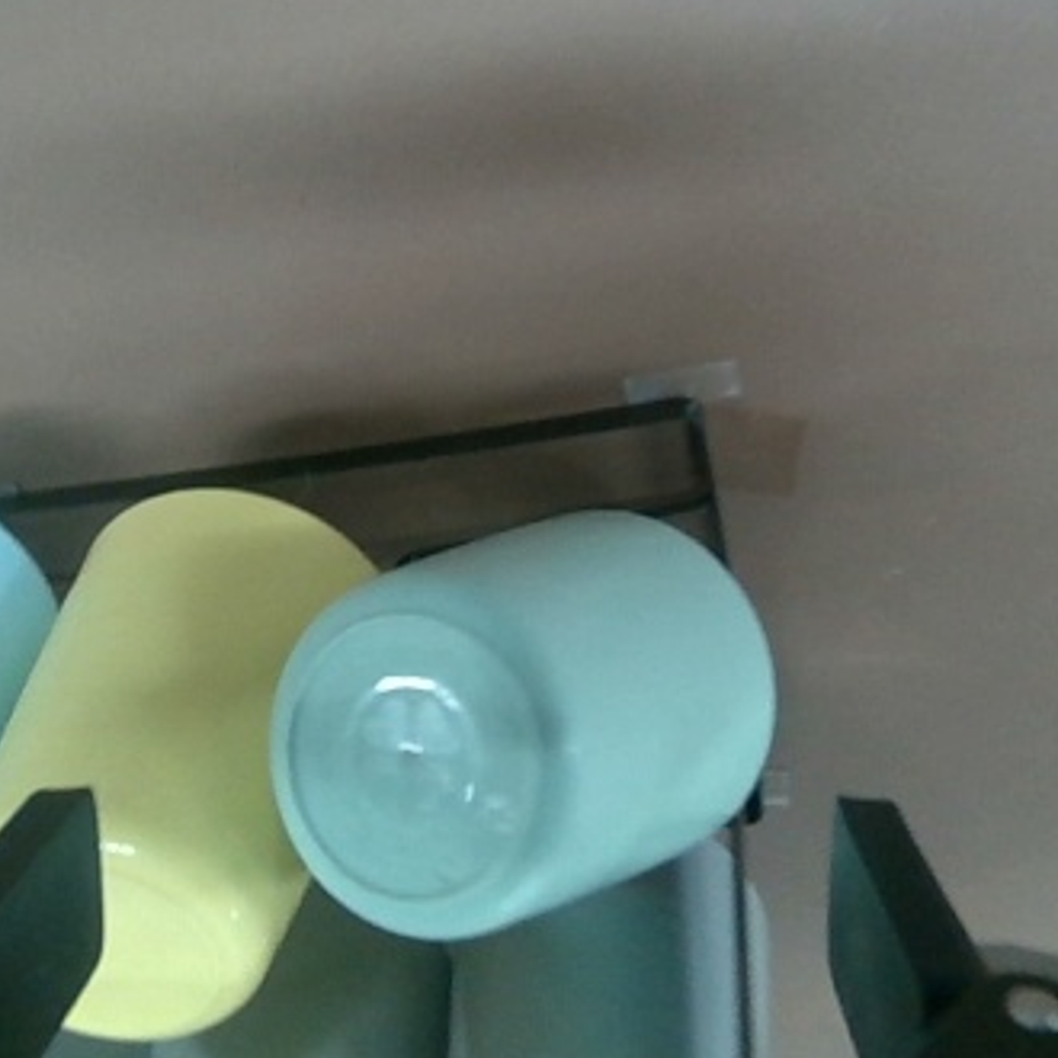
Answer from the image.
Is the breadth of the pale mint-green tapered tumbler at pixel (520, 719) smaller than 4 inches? Yes.
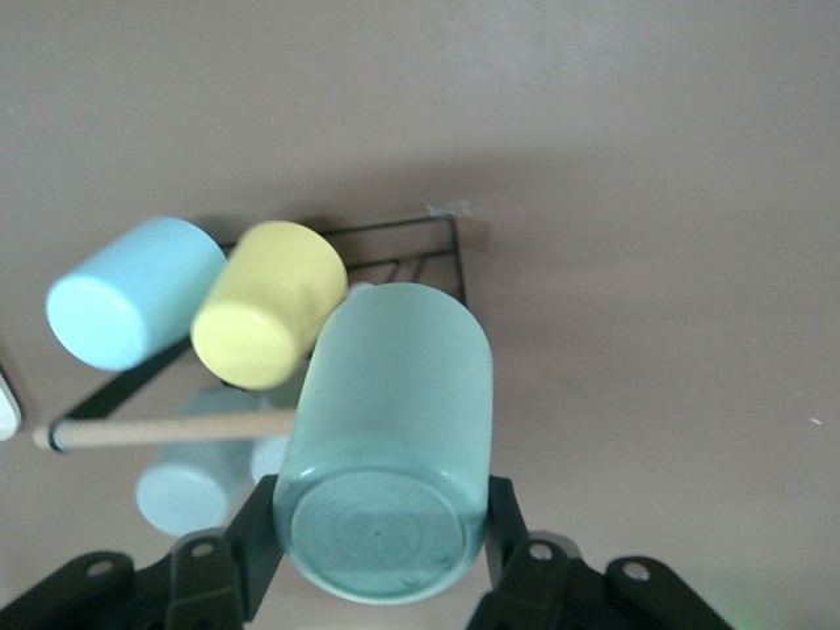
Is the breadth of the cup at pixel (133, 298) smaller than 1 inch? No.
